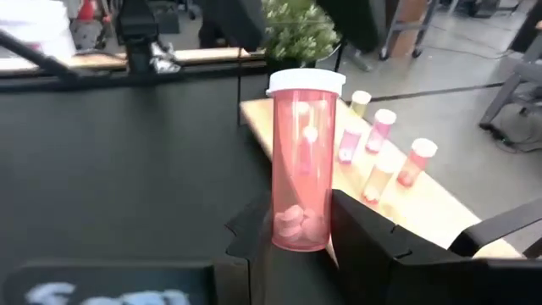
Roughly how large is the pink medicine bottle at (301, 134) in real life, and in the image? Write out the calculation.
Physical size ≈ 6.4 cm
Opposite edges: (290, 249), (308, 69)
Size in pixels = √((308 - 290)² + (249 - 69)²) = 181 px
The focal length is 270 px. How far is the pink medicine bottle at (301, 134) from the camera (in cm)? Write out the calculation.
Depth = focal length · physical size / size in pixels = 270 · 6.4 / 181 = 9.5 cm
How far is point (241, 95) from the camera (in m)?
0.607
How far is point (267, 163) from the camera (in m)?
0.442
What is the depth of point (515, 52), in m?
3.673
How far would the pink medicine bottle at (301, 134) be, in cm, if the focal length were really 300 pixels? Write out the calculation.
Depth = focal length · physical size / size in pixels = 300 · 6.4 / 181 = 10.6 cm
